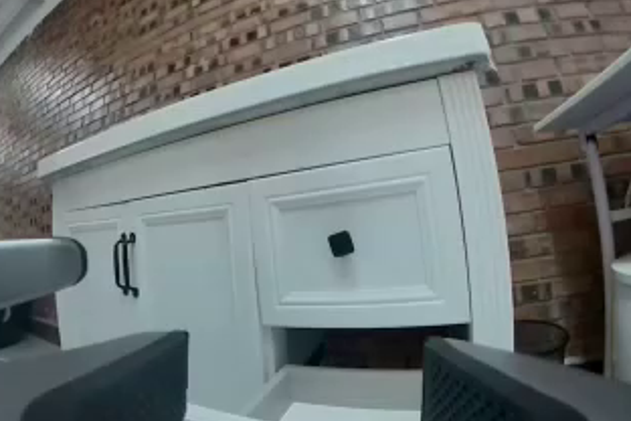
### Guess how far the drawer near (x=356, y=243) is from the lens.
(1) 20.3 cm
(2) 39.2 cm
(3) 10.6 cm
2

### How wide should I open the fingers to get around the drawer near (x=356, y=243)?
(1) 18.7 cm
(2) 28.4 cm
2

